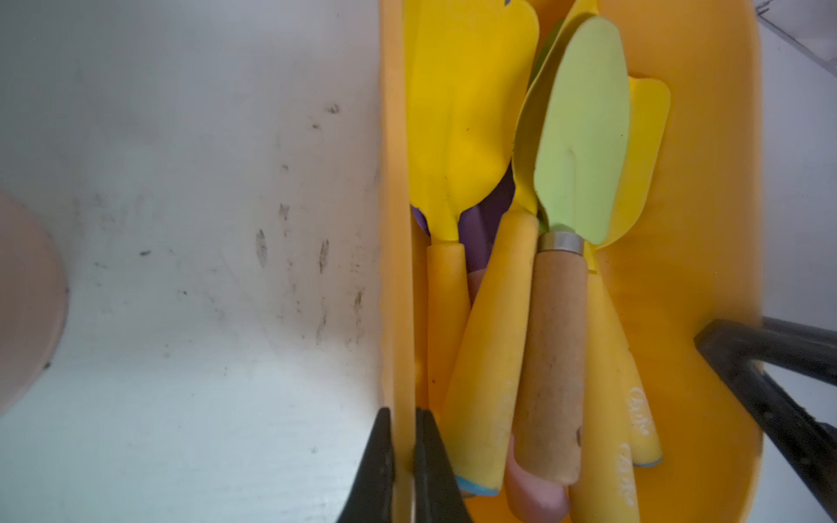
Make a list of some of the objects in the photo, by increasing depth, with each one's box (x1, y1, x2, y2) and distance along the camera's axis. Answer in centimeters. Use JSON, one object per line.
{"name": "yellow garden trowel", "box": [404, 0, 538, 418], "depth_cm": 12.3}
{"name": "yellow garden trowel", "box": [585, 78, 670, 467], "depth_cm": 14.6}

